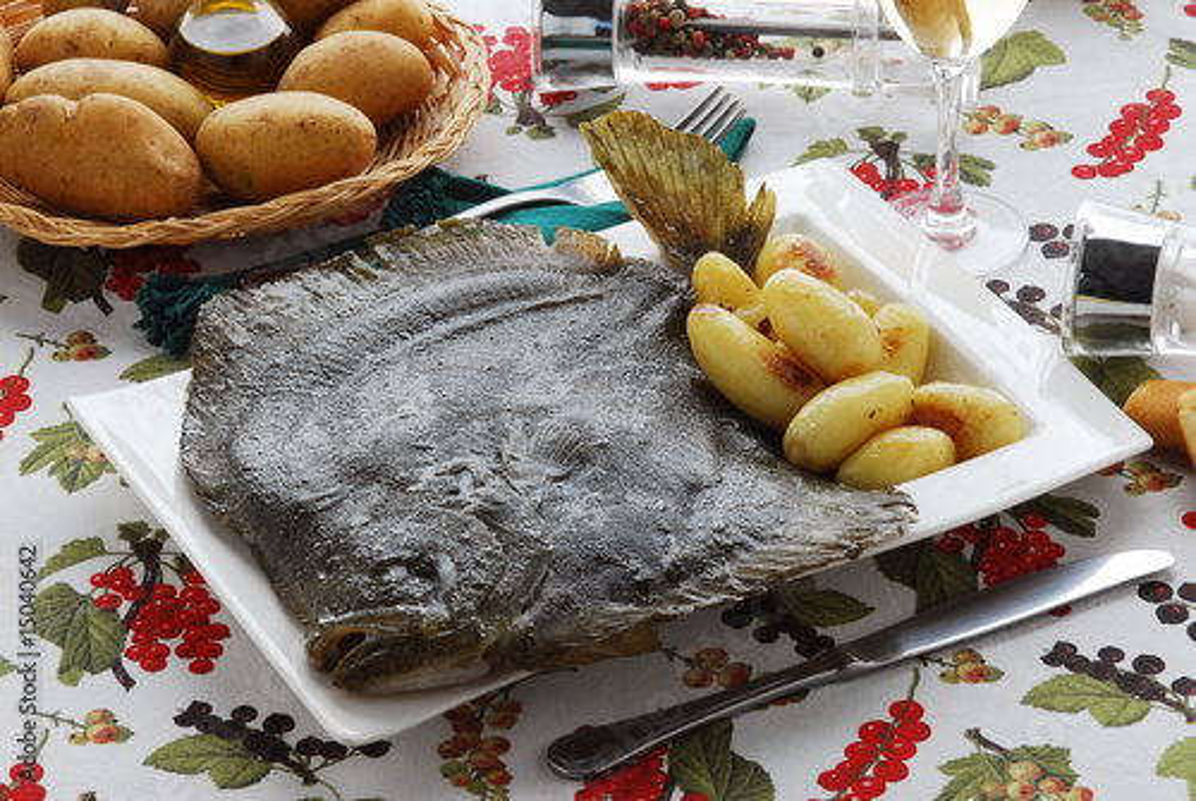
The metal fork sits 962 mm from the camera.
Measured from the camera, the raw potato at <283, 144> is 900 mm away.
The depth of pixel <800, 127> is 1014 mm.
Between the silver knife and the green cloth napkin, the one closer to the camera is the silver knife.
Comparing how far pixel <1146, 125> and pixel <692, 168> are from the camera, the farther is pixel <1146, 125>.
